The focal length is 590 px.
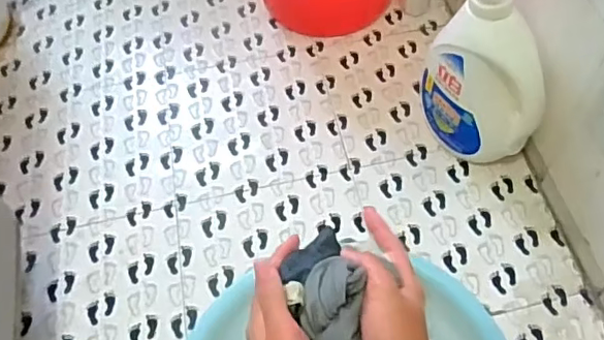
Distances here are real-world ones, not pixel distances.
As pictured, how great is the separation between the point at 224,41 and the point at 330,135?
0.323m

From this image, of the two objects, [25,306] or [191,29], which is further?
[191,29]

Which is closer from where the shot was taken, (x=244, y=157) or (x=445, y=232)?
(x=445, y=232)

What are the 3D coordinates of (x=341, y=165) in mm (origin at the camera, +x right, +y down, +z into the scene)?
(71, -8, 1023)

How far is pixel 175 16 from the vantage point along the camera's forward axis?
1.258 m

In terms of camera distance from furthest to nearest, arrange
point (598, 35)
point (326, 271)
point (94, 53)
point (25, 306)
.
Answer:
point (94, 53), point (25, 306), point (598, 35), point (326, 271)

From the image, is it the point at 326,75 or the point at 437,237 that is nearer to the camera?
the point at 437,237

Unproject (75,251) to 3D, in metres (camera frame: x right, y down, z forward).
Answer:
(-0.357, 0.128, 0.977)

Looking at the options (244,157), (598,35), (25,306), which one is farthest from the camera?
(244,157)

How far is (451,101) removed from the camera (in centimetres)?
91.7

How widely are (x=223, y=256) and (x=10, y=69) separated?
628mm

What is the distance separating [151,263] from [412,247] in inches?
16.27

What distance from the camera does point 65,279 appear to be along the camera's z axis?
3.128 ft

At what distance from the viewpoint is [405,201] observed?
3.194 ft

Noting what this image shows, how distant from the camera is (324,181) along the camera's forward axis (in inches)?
39.82

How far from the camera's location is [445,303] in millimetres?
631

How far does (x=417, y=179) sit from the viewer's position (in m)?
0.992

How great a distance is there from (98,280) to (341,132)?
46.7 centimetres

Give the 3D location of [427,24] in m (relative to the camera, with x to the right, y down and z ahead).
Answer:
(0.264, -0.305, 1.192)

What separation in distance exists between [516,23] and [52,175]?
2.663 ft

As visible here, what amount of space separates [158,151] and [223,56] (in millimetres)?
241

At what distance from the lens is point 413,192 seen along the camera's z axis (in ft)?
3.212

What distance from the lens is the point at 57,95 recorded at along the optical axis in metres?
1.163
